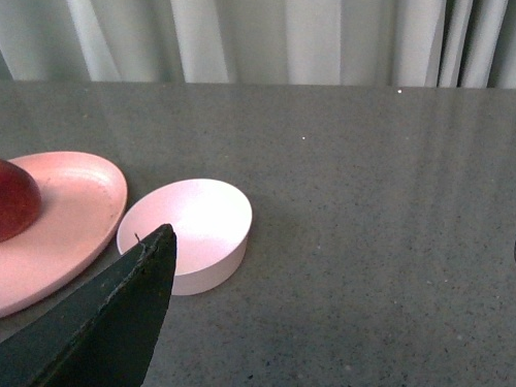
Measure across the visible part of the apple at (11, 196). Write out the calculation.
Actual size ≈ 7.5 cm
Edge pixels: (11, 163), (11, 237)
Apparent size = 237 − 163 = 74 px
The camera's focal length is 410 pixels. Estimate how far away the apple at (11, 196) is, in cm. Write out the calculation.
Distance from the camera = focal length × actual size / apparent size = 410 × 7.5 / 74 = 41.6 cm
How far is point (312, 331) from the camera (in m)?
0.335
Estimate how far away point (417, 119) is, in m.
0.633
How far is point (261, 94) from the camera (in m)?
0.706
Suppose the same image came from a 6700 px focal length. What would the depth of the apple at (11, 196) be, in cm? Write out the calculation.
Distance from the camera = focal length × actual size / apparent size = 6700 × 7.5 / 74 = 679.1 cm
